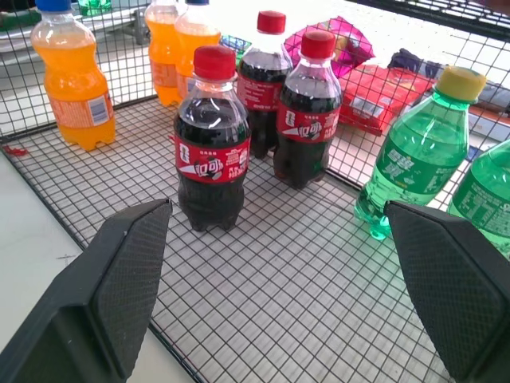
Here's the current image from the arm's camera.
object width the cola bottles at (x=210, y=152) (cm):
6.1
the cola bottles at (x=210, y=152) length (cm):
14.8
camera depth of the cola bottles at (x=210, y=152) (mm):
239
